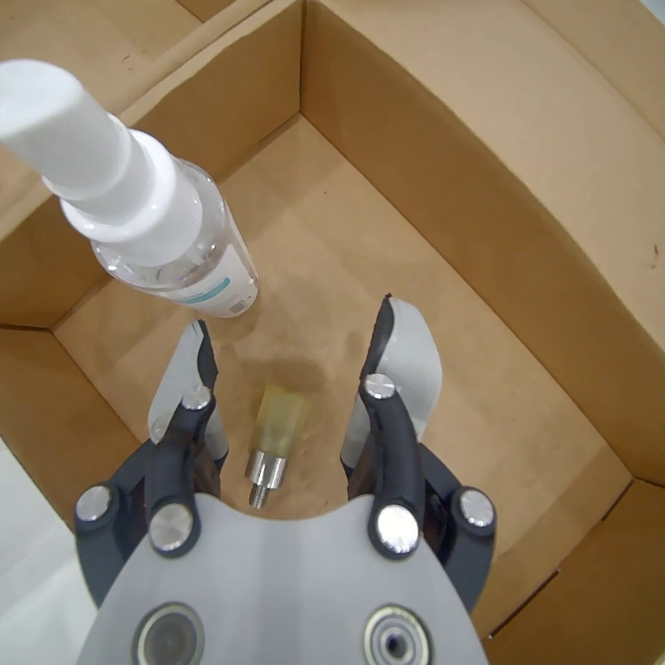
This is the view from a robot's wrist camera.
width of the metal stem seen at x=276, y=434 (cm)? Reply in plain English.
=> roughly 2.1 centimetres
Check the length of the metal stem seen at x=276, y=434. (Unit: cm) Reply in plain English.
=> Probably 6.3 centimetres.
